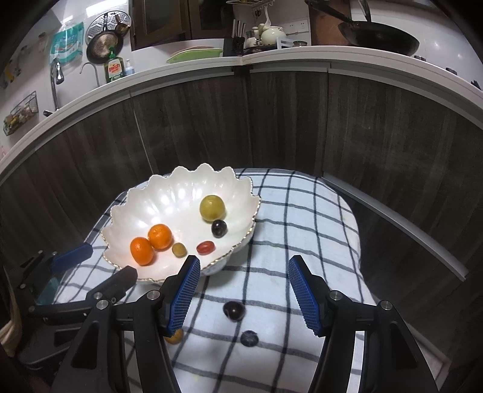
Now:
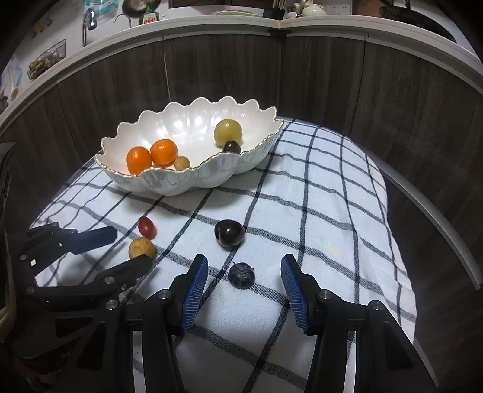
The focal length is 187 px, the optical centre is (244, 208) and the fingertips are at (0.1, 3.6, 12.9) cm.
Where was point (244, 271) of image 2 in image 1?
[250, 337]
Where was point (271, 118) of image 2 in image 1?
[248, 190]
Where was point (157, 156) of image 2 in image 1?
[155, 243]
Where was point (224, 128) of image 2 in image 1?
[209, 206]
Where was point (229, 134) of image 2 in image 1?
[214, 212]
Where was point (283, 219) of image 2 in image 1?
[271, 288]
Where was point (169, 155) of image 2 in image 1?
[166, 241]
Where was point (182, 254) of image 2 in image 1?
[203, 329]
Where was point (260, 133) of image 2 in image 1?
[240, 203]
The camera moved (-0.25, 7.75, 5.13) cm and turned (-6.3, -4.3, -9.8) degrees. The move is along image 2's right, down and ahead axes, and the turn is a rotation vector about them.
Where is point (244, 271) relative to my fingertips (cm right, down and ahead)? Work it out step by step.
Same point in image 1: (250, 337)
Lens distortion: too large to triangulate
Estimated depth ≈ 13.9 cm
Right of the camera ≈ 0.0 cm
Down from the camera ≈ 4.9 cm
From the fingertips = (right, down, depth) - fingertips = (0.0, 4.9, 13.9) - (0.1, 3.6, 12.9) = (-0.1, 1.3, 1.0) cm
Between the fingers? maybe
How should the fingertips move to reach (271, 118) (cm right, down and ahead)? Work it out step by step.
Same point in image 1: (248, 190)
Lens distortion: too large to triangulate
Estimated depth ≈ 26.4 cm
Right of the camera ≈ 4.2 cm
Down from the camera ≈ -13.9 cm
From the fingertips = (right, down, depth) - fingertips = (4.2, -13.9, 26.4) - (0.1, 3.6, 12.9) = (4.1, -17.5, 13.5) cm
Between the fingers? no
